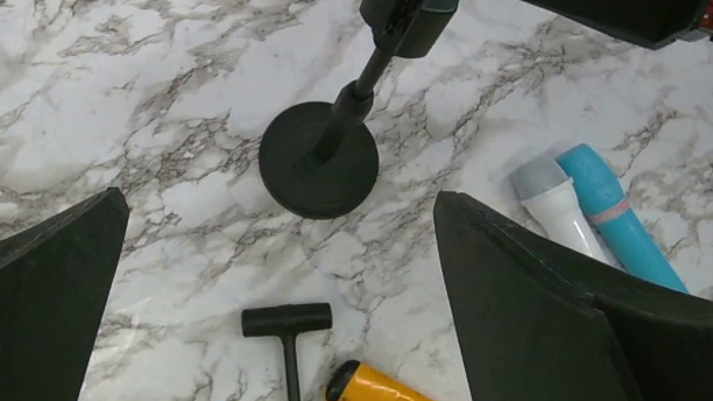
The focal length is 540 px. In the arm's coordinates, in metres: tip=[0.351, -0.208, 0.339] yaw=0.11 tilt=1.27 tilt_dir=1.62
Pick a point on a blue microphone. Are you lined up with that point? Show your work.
Blue microphone: pixel (604, 203)
Spot straight below the gripper: (231, 306)
Offset right in the image ≈ 0.334 m
Offset up in the image ≈ 0.090 m
Image right, in the arm's axes = (cos(yaw), sin(yaw)) = (cos(0.11), sin(0.11)) = (0.994, 0.110)
Image up, in the arm's axes = (-sin(yaw), cos(yaw)) = (-0.110, 0.994)
Move = offset right × image right + offset up × image up = 0.334 × (0.994, 0.110) + 0.090 × (-0.110, 0.994) = (0.322, 0.126) m
Target = tip + move = (0.351, -0.208) + (0.322, 0.126) = (0.673, -0.082) m
Length of the move = √(0.322² + 0.126²) = 0.346 m
Lined up (within 0.02 m)? 0.346 ≥ 0.02, so no
